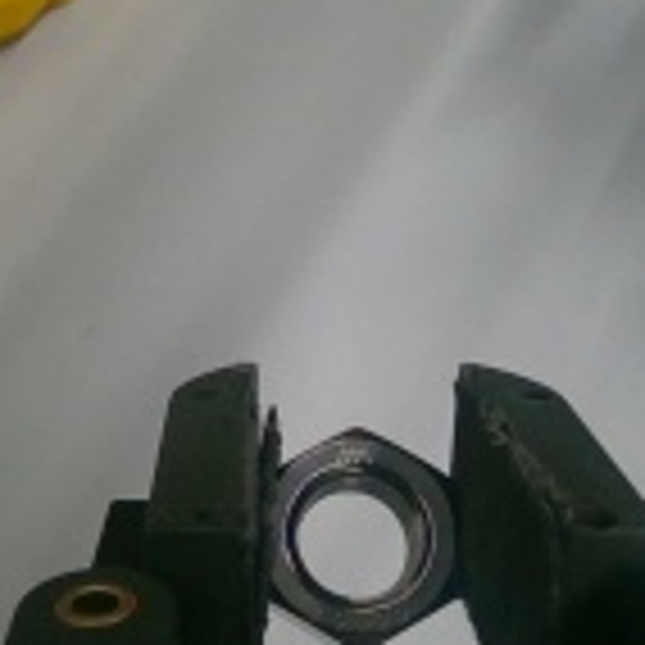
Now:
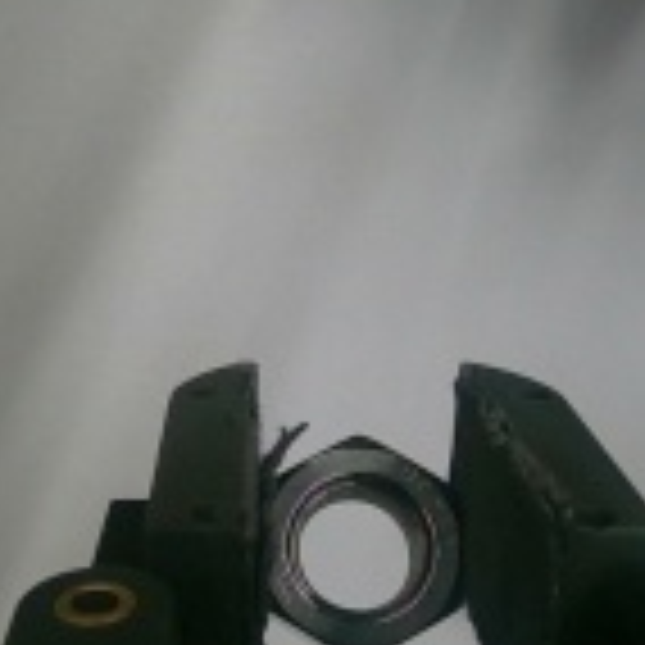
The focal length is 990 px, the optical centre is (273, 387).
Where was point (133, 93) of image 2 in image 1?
[314, 179]
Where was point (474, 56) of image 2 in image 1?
[618, 195]
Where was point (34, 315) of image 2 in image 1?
[206, 360]
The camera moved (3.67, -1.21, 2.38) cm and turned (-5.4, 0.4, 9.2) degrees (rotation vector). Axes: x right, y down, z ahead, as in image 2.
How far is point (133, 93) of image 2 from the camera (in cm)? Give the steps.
Match in image 1: (314, 179)
Lens distortion: small
Corrected for the turn = (314, 179) rotated by (5.4, -0.4, -9.2) degrees = (266, 76)
Parallax in x = 266 - 133 = 133 px
Pixels from centre = 266 - 273 = -7 px
Depth = (focal length × move right - pixels from centre × move ahead) / parallax = (990 × 3.67 - (-7) × 2.38) / 133 = (3633.3 - (-16.66)) / 133 = 3649.96 / 133 = 27.4 cm
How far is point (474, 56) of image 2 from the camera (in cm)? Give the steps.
Match in image 1: (618, 195)
Lens distortion: small
Corrected for the turn = (618, 195) rotated by (5.4, -0.4, -9.2) degrees = (576, 43)
Parallax in x = 576 - 474 = 102 px
Pixels from centre = 576 - 273 = 303 px
Depth = (focal length × move right - pixels from centre × move ahead) / parallax = (990 × 3.67 - 303 × 2.38) / 102 = (3633.3 - 721.14) / 102 = 2912.16 / 102 = 28.6 cm
